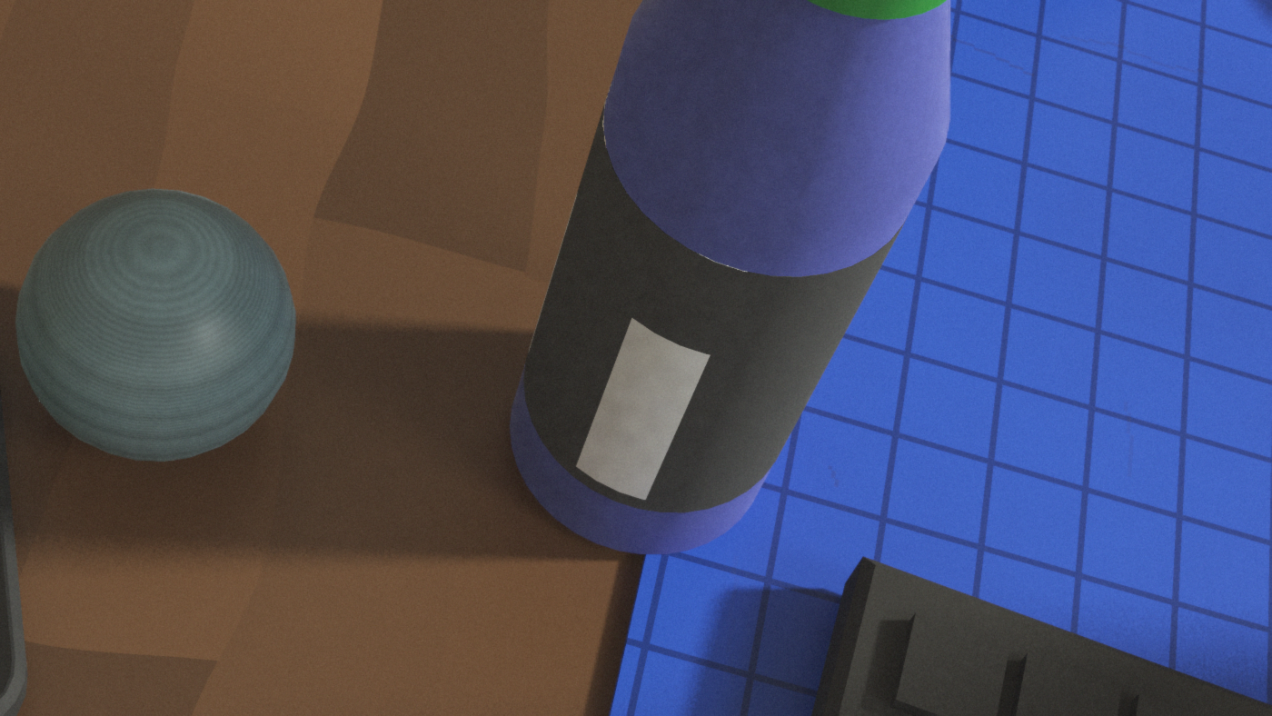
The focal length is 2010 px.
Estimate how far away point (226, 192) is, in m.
0.359
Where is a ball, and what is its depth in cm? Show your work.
Pixel: (155, 324)
Edge pixels: (15, 325), (294, 325)
Size in the image = 294 - 15 = 279 px
Actual size ≈ 4.2 cm
Distance = focal length × actual size / size in the image = 2010 × 4.2 / 279 = 30.3 cm
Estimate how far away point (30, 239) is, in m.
0.345
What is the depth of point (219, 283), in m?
0.300
